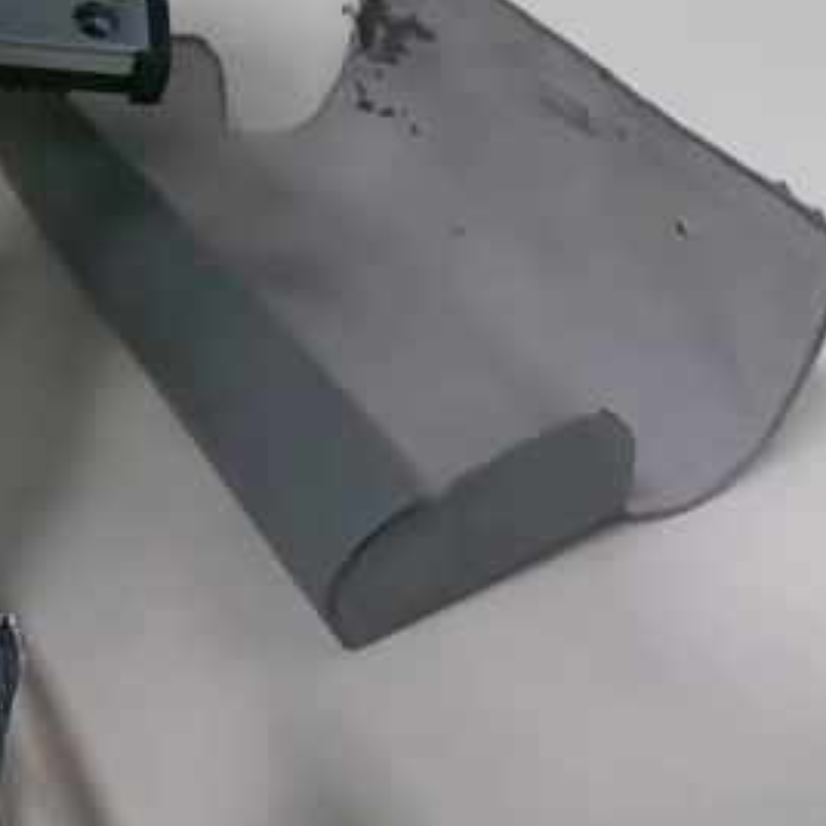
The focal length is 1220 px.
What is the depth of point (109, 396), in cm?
23.9
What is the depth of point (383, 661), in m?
0.198
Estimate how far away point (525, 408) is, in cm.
23.6
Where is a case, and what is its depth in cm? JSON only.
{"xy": [408, 306], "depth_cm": 25.7}
